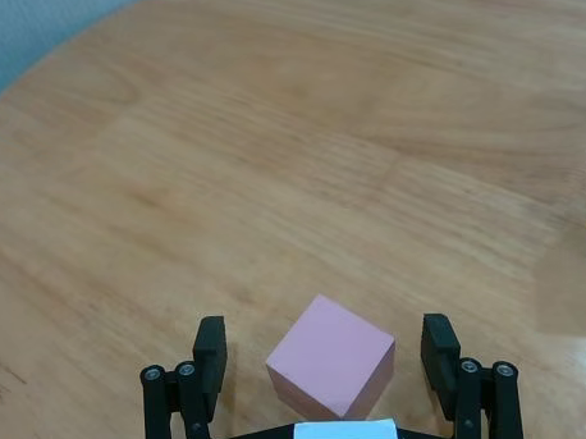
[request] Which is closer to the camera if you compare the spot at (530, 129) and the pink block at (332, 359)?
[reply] The pink block at (332, 359) is closer to the camera.
